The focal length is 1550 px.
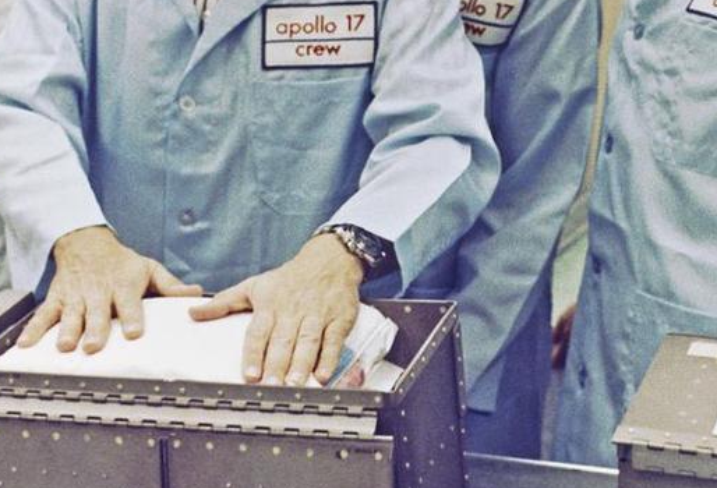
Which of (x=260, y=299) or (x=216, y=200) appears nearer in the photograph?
(x=260, y=299)

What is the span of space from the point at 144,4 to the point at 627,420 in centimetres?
80

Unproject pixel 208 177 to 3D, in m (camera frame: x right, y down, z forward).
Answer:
(-0.16, -0.07, 1.72)

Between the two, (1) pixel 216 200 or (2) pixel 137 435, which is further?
(1) pixel 216 200

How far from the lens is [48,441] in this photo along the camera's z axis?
4.19 ft

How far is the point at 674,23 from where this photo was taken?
5.51ft

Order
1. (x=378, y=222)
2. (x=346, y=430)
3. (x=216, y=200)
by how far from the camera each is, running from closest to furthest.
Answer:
(x=346, y=430) < (x=378, y=222) < (x=216, y=200)

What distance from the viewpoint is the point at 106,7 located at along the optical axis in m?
1.73

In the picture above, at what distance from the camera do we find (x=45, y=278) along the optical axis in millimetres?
1610

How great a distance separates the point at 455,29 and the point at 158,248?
41 cm

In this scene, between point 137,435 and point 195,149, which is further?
point 195,149

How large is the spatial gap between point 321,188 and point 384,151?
0.46 ft

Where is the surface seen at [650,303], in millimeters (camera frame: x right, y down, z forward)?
(324, 66, 1712)

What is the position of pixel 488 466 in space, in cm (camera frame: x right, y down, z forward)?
(14, 23, 164)

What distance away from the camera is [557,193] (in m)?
1.90

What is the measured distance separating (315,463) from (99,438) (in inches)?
7.1

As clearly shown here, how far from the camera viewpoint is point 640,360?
174 centimetres

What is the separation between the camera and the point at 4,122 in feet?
5.34

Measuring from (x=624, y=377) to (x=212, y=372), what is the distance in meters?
0.67

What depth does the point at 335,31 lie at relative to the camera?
1674 mm

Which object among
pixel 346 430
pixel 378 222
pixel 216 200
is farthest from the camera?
pixel 216 200

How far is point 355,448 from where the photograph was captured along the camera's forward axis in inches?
47.2

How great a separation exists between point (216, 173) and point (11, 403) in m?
0.48
